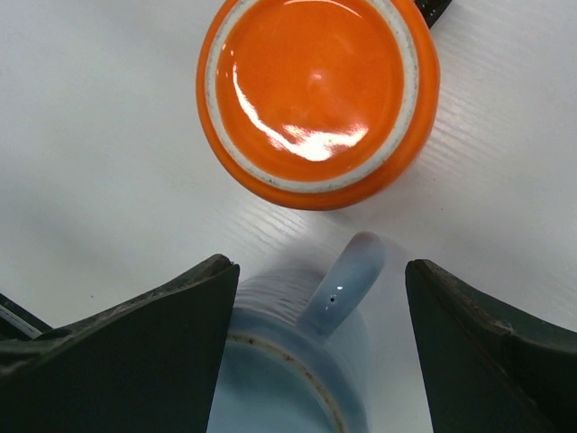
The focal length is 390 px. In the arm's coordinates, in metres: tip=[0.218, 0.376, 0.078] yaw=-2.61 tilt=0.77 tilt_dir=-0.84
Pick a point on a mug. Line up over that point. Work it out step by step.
Mug: pixel (292, 376)
Going straight down, the gripper lands at: (344, 234)
Offset right in the picture: about -0.003 m
Offset up in the picture: about -0.028 m
Picture right, in the arm's axes = (cos(yaw), sin(yaw)) = (cos(-2.61), sin(-2.61)) = (-0.862, -0.507)
Picture up, in the arm's axes = (-sin(yaw), cos(yaw)) = (0.507, -0.862)
Move = offset right * picture right + offset up * picture up = -0.003 * (-0.862, -0.507) + (-0.028) * (0.507, -0.862) = (-0.012, 0.026) m
Goal = tip + move = (0.218, 0.376) + (-0.012, 0.026) = (0.206, 0.402) m
Length of the move = sqrt((-0.012)^2 + 0.026^2) = 0.029 m
Lined up before moving (within 0.02 m)? 0.029 >= 0.02, so no
